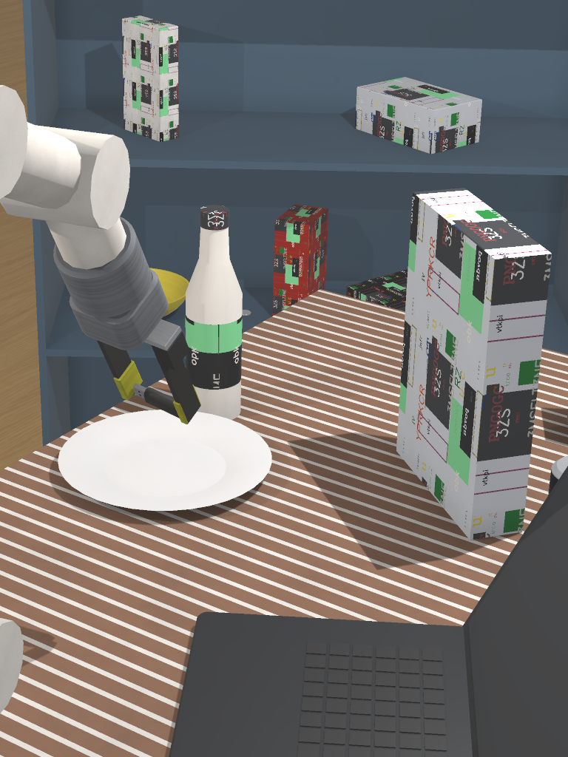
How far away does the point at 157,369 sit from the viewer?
2.827 meters

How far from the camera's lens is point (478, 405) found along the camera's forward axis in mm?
1411

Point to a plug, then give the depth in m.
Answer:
(156, 398), 1.277 m

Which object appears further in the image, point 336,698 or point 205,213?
point 205,213

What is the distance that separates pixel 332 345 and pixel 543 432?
30.9 cm

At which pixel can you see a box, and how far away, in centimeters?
[471, 358], 141.5 centimeters

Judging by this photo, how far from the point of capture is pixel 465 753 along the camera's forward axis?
1.164m

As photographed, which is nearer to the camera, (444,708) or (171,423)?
(444,708)

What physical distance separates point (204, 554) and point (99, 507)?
0.438 ft

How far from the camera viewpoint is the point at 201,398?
1.662 m

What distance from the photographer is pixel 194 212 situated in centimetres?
270.0

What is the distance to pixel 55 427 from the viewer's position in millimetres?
2650

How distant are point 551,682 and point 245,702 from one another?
0.842 feet

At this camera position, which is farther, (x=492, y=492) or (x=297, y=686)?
(x=492, y=492)

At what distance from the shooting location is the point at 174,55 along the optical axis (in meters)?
2.413

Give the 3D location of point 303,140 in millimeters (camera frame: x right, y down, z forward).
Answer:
(31, -379, 2479)

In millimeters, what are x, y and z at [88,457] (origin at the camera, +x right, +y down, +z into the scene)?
(-198, 80, 1573)

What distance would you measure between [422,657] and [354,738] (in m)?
0.121

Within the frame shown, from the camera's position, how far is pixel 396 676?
125.0 centimetres
